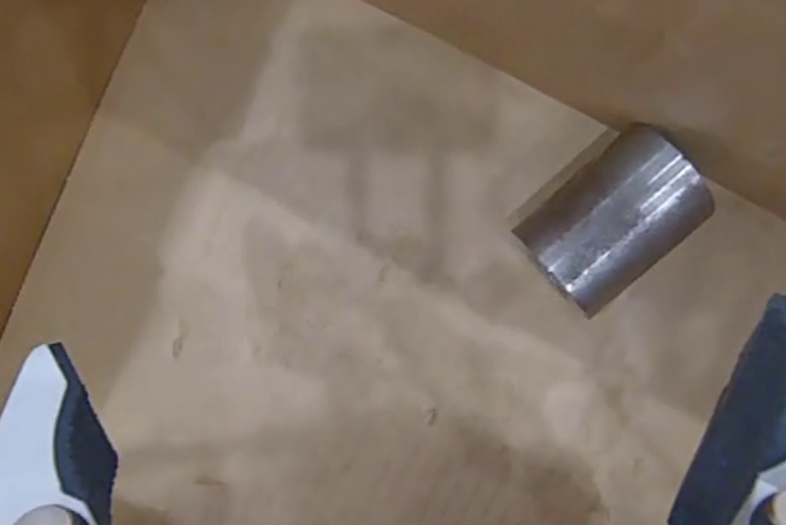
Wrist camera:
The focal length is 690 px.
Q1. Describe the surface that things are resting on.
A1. It is a plain tan-brown surface that looks like the inside of a cardboard box.

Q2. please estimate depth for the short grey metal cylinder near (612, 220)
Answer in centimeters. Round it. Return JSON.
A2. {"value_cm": 20}

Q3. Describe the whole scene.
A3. A shiny grey metal cylinder lies on its side at the upper right, on a tan surface that looks like the bottom of a cardboard box. Two gripper fingers with dark inner pads reach in from the lower left and lower right. Soft shadows and a few small marks show on the surface.

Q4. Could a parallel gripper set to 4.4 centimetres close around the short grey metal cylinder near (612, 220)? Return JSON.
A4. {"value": false}

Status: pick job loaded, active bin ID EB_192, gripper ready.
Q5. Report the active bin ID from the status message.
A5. EB_192

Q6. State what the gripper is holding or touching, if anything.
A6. The gripper isn't holding anything; its jaws are open and apart.

